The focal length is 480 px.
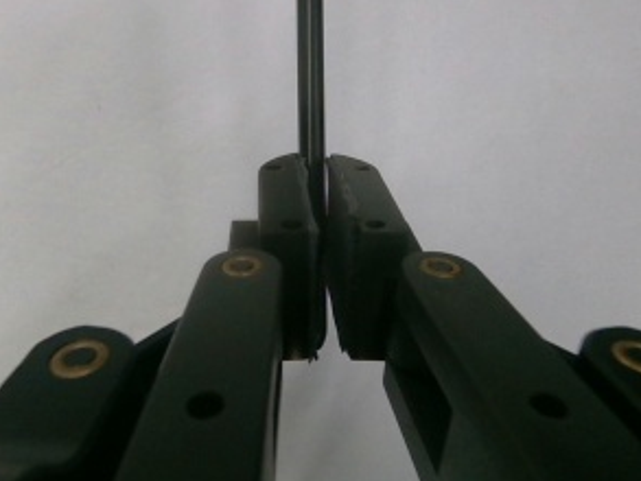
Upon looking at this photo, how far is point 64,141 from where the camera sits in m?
0.151

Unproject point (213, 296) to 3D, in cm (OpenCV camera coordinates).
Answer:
(-1.7, 0.9, 7.2)

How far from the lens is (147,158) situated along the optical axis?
0.503ft

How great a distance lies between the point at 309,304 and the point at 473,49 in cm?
13.1

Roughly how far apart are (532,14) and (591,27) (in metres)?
0.023

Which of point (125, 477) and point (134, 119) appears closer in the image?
point (125, 477)

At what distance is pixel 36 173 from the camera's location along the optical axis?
148 millimetres

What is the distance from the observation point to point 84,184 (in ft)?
0.489

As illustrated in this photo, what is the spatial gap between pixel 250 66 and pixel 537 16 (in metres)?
0.109

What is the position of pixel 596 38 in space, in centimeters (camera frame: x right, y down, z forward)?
(10.2, -7.5, 18.3)

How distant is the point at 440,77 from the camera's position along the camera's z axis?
172mm

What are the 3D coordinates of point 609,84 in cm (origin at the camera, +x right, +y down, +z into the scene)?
(10.4, -5.7, 17.9)

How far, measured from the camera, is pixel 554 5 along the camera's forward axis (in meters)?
0.183

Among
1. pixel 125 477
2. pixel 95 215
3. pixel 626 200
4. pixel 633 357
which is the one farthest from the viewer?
pixel 626 200

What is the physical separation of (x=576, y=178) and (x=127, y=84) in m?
0.158

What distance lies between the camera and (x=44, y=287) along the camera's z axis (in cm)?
14.1

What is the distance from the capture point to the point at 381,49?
17.1cm

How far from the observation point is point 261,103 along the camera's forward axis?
162mm

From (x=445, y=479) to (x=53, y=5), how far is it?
0.186m

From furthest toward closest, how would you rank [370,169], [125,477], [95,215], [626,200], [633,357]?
[626,200] → [95,215] → [370,169] → [633,357] → [125,477]

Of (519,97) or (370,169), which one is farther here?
(519,97)

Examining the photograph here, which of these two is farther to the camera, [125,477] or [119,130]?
[119,130]

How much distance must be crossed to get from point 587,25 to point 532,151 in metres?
0.057
